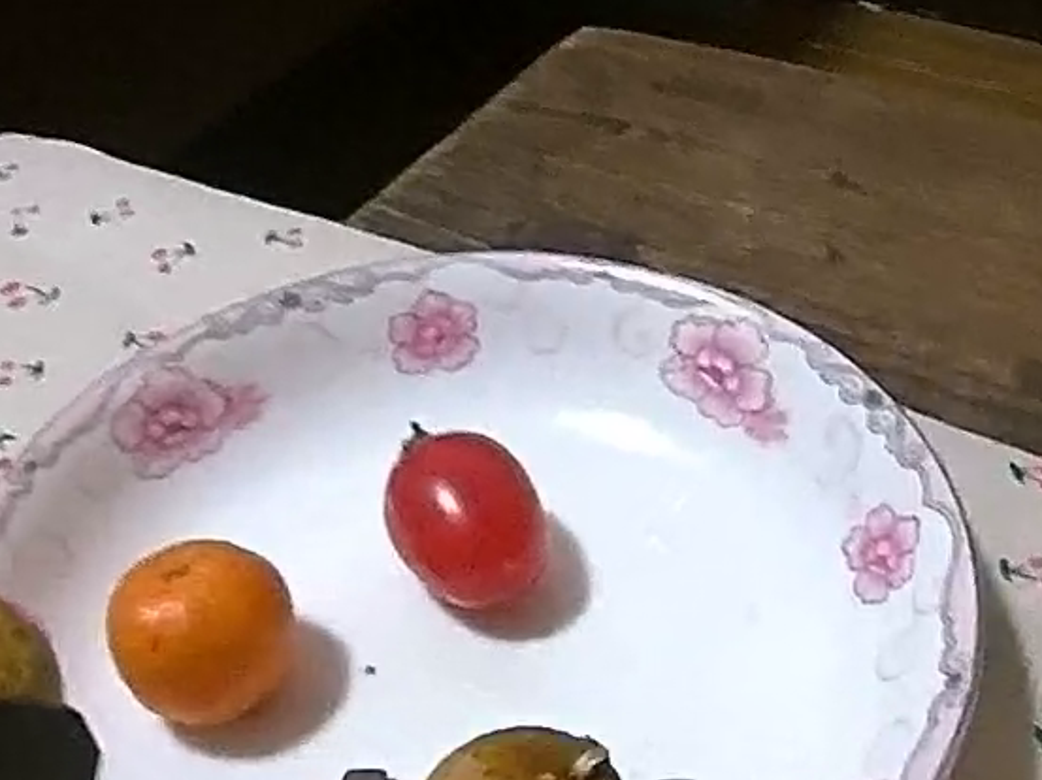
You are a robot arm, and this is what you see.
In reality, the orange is 3.4 centimetres wide.
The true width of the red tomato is 3.0 centimetres.
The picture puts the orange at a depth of 24.1 centimetres.
